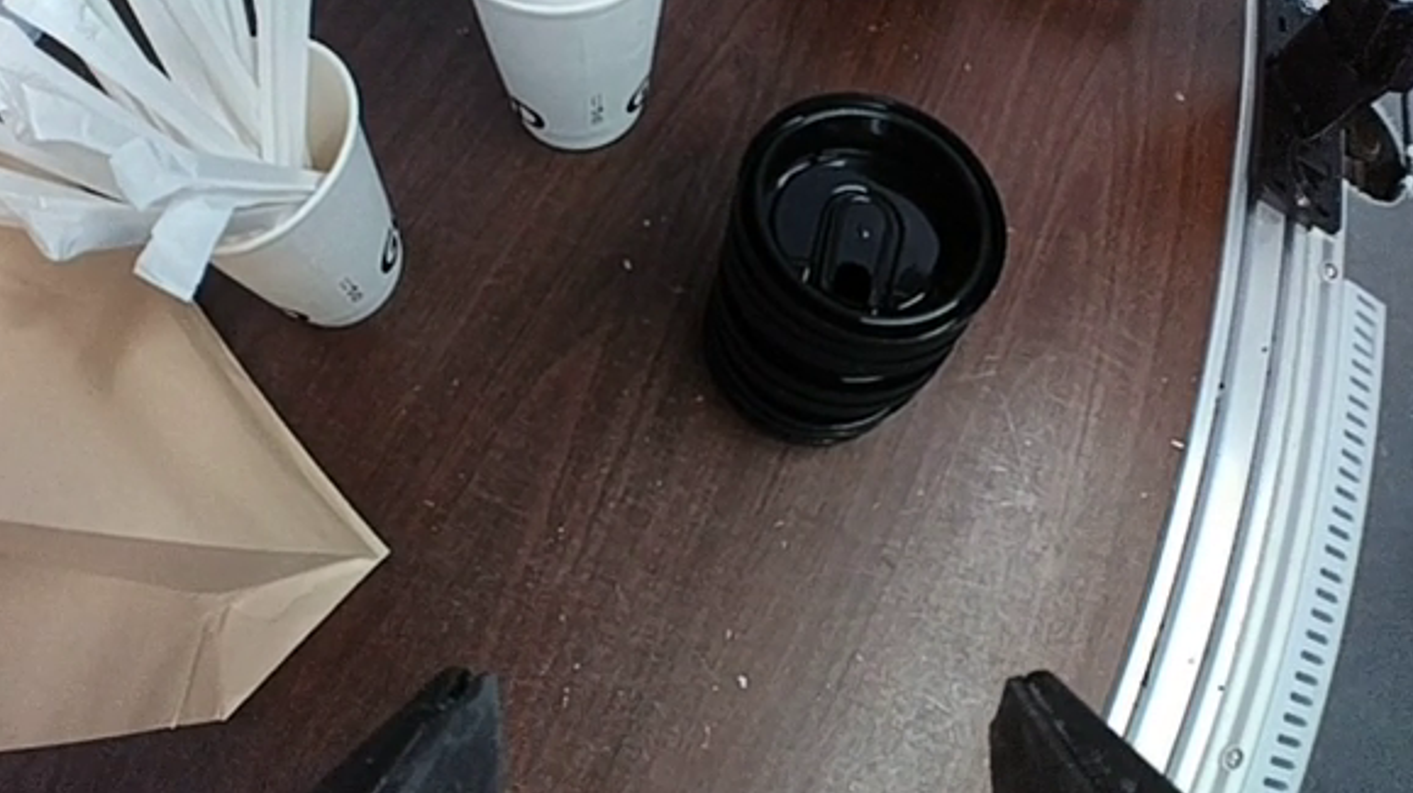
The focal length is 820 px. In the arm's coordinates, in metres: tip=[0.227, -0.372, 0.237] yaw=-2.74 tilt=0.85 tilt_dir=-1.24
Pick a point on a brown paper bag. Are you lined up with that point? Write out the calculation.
Brown paper bag: at (84, 516)
Where the gripper would land if it went straight down: (698, 665)
Error right in the image ~ -0.129 m
Error up in the image ~ 0.020 m
Image right, in the arm's axes = (cos(yaw), sin(yaw)) = (cos(-2.74), sin(-2.74)) = (-0.920, -0.391)
Image up, in the arm's axes = (-sin(yaw), cos(yaw)) = (0.391, -0.920)
Move = error right * image right + error up * image up = -0.129 * (-0.920, -0.391) + 0.020 * (0.391, -0.920) = (0.127, 0.032) m
Goal = tip + move = (0.227, -0.372) + (0.127, 0.032) = (0.354, -0.340) m
Length of the move = sqrt(0.127**2 + 0.032**2) = 0.131 m
Lined up (within 0.02 m)? 0.131 >= 0.02, so no
